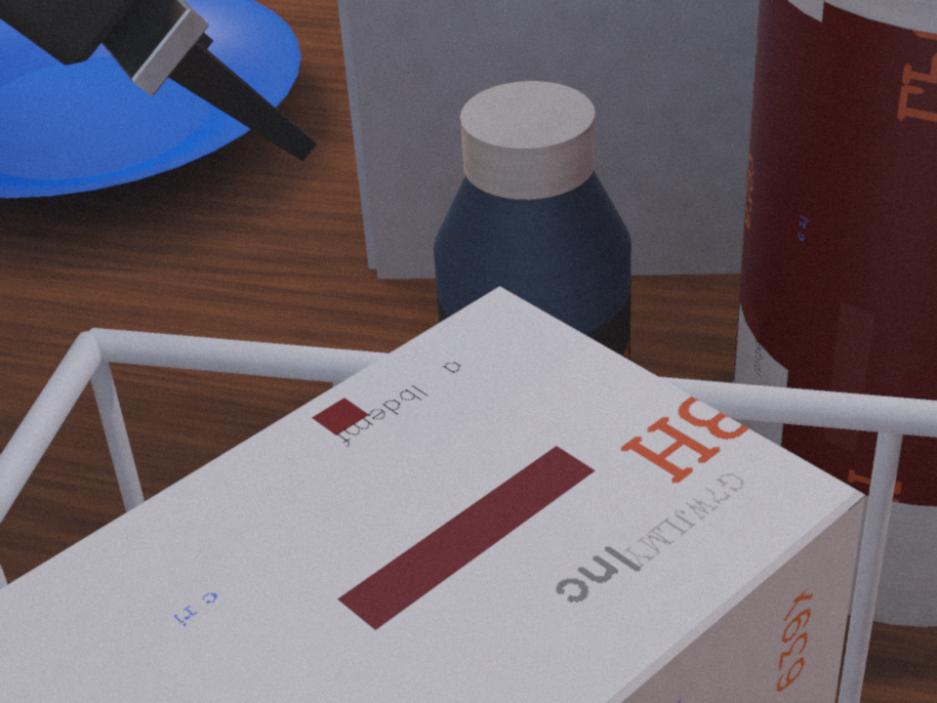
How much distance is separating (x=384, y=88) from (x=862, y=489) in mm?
189

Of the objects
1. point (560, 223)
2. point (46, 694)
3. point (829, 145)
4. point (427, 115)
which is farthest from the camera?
point (427, 115)

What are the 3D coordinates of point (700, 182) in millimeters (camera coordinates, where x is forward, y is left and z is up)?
(463, -71, 52)

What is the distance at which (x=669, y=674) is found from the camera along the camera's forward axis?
0.560 feet

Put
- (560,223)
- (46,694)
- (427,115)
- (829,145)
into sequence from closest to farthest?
(46,694) < (829,145) < (560,223) < (427,115)

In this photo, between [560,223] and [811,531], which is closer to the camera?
[811,531]

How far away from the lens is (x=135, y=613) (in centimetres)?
17.8

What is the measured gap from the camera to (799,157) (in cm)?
31.1

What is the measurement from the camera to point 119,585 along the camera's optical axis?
0.18 metres

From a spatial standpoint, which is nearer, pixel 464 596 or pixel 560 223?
pixel 464 596

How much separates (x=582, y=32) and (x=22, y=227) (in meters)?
0.21

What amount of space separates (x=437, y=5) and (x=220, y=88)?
0.381 ft

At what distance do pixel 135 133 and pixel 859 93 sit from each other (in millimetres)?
342

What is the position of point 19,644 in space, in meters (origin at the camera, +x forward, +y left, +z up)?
(0.175, 0.052, -0.034)

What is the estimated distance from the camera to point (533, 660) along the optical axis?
16.9 cm

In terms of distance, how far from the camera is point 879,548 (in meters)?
0.26

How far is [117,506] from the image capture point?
415 millimetres

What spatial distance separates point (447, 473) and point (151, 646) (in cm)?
4.3

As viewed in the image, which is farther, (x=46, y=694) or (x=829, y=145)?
(x=829, y=145)

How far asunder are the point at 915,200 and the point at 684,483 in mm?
130

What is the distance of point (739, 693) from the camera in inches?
7.38

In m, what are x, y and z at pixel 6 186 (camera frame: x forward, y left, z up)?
(0.525, 0.159, 0.057)

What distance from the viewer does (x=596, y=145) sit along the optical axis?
457 millimetres
